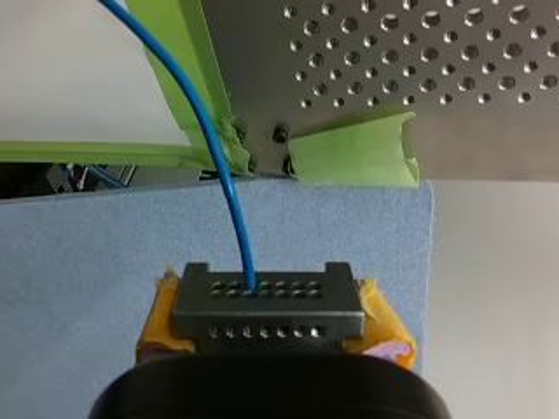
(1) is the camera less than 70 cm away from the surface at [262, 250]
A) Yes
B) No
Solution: A
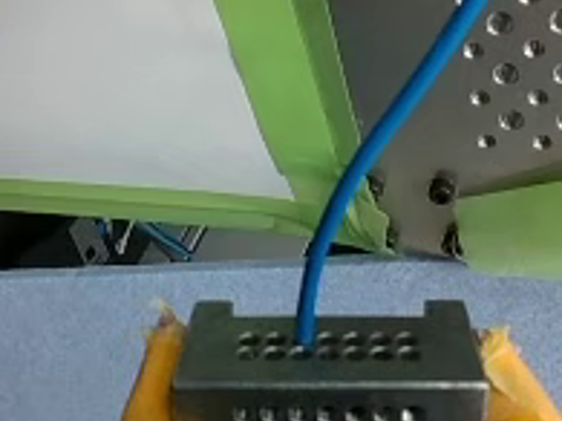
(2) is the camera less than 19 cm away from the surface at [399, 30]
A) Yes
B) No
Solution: B
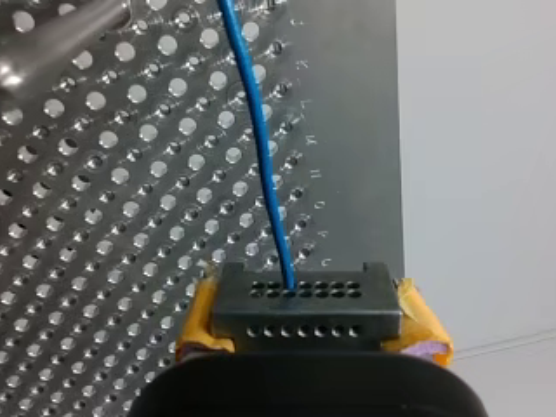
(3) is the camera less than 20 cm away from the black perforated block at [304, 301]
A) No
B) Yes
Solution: B
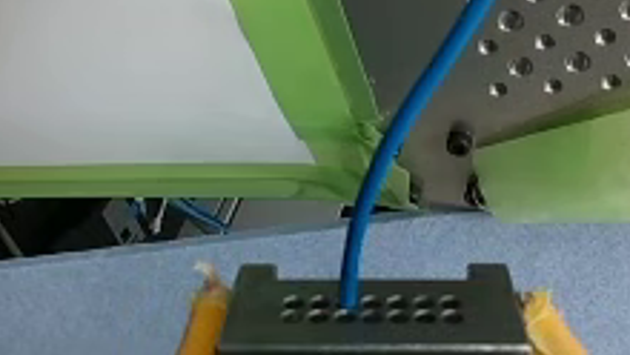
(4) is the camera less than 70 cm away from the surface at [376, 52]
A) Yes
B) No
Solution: A
